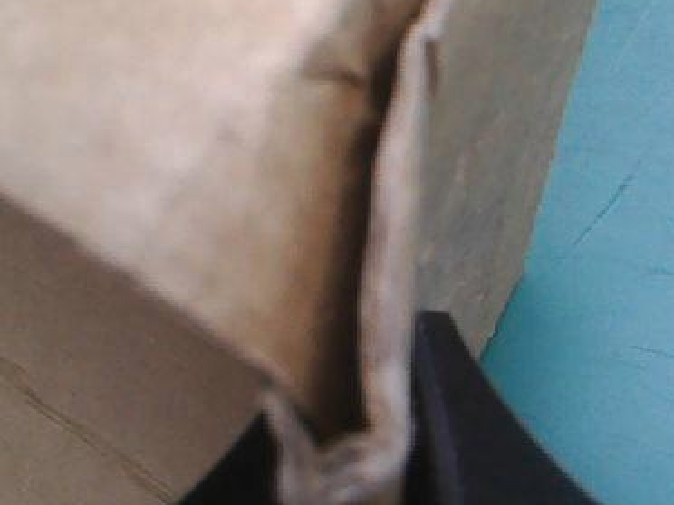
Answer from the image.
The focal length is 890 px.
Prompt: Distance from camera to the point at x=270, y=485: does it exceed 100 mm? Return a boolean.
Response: false

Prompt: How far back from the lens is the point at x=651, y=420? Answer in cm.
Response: The camera sees the point at x=651, y=420 at a depth of 22.6 cm.

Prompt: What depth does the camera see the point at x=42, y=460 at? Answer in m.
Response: The depth of the point at x=42, y=460 is 0.253 m.

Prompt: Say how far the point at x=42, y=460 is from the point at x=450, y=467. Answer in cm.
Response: As the crow flies, the point at x=42, y=460 to the point at x=450, y=467 is 19.4 cm.

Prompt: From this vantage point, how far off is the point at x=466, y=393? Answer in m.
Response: The depth of the point at x=466, y=393 is 0.097 m.

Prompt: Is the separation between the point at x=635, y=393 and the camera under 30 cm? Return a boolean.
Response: true

